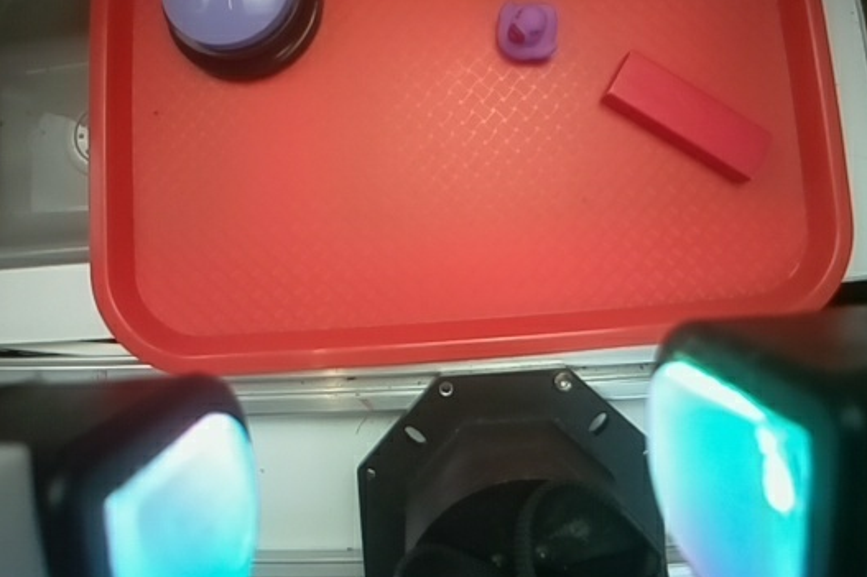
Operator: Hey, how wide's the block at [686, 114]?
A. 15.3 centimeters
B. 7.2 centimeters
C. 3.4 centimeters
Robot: C
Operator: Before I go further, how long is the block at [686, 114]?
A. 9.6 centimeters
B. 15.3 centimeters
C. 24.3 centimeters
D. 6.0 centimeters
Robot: A
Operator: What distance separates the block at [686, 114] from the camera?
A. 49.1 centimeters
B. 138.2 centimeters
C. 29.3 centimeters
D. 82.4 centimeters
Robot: C
